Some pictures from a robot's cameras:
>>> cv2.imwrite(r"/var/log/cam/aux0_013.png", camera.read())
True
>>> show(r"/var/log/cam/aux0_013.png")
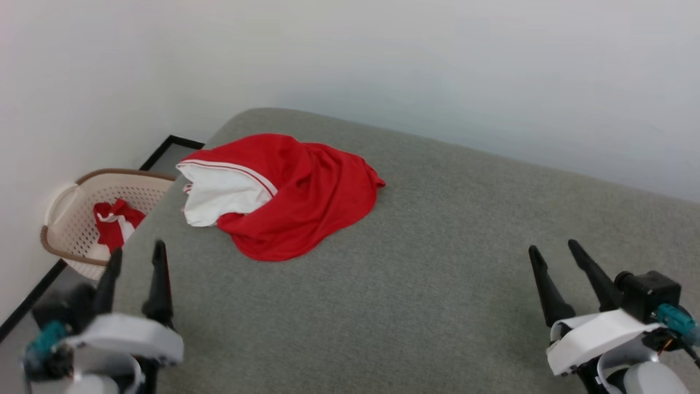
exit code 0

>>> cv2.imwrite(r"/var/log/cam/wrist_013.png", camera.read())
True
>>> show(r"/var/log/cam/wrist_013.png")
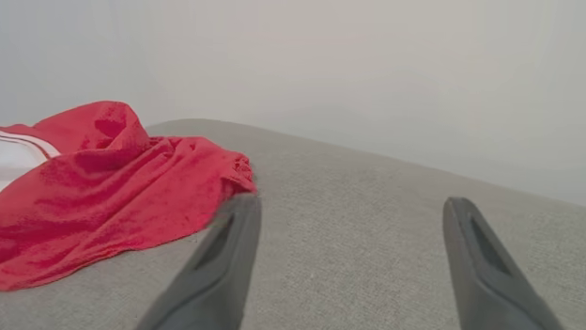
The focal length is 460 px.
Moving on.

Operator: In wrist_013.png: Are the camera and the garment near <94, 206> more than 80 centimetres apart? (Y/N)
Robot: N.
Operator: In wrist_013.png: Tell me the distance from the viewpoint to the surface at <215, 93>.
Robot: Roughly 77.5 centimetres from the viewpoint.
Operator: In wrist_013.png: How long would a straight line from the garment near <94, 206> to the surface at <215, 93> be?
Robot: approx 41.3 centimetres
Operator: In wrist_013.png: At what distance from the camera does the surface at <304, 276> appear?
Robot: 31.3 centimetres, roughly.
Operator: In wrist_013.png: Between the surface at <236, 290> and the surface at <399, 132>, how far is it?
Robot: approx 53.0 centimetres
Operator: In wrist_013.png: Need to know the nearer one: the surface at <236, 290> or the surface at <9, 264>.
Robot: The surface at <236, 290>, by the look of it.
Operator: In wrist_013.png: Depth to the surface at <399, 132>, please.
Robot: Depth: 59.3 centimetres.
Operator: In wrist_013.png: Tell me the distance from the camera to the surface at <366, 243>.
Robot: Depth: 33.5 centimetres.
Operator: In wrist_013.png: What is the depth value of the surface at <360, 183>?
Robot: The depth is 40.8 centimetres.
